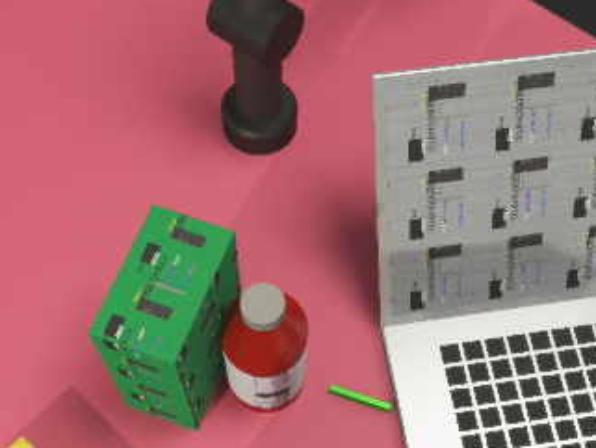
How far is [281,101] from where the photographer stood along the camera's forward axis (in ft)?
2.648

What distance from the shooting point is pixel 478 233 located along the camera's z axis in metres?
0.708

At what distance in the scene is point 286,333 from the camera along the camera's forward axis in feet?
2.019

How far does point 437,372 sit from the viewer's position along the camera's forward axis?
720mm

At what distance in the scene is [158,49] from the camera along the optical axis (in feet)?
2.907

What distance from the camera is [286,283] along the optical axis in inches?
30.28

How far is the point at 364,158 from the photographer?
830mm
